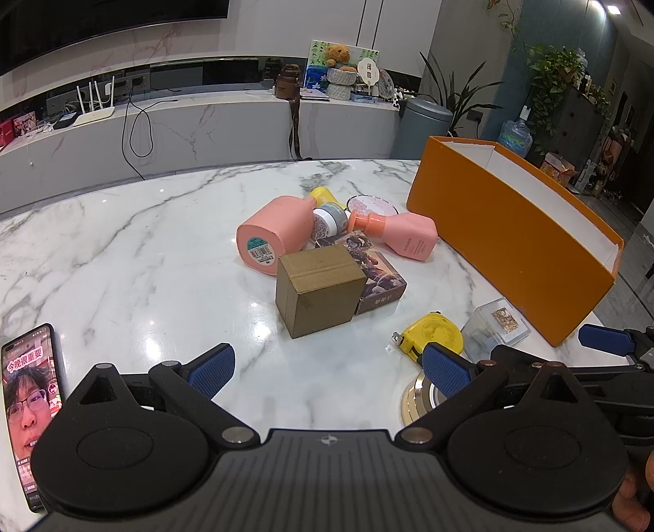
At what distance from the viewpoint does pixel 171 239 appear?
309 millimetres

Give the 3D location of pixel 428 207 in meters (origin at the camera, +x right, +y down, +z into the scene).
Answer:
(0.136, -0.089, 0.395)

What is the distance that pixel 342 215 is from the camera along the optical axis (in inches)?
12.86

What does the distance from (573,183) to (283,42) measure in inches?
124.91

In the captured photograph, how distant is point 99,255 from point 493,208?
1.485 feet

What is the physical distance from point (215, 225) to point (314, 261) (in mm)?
167

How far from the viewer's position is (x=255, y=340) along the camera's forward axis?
0.787 feet

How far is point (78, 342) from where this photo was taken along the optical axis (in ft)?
0.645

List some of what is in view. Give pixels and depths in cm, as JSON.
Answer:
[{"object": "picture box", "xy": [378, 272], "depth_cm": 28.8}, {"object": "brown carton", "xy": [319, 289], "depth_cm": 21.5}, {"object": "counter", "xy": [123, 254], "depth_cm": 27.9}]

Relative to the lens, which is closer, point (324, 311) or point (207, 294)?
point (324, 311)

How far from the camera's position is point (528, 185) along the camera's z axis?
0.431 metres

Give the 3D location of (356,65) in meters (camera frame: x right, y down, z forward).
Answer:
(0.146, -1.083, 1.325)

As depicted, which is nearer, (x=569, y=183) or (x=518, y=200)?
(x=518, y=200)

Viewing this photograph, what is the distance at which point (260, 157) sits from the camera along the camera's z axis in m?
1.316

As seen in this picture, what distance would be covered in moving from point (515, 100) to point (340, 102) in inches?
65.88

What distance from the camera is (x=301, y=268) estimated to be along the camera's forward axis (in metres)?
0.226

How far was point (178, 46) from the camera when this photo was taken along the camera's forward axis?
97.5 cm

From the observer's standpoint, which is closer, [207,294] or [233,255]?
[207,294]
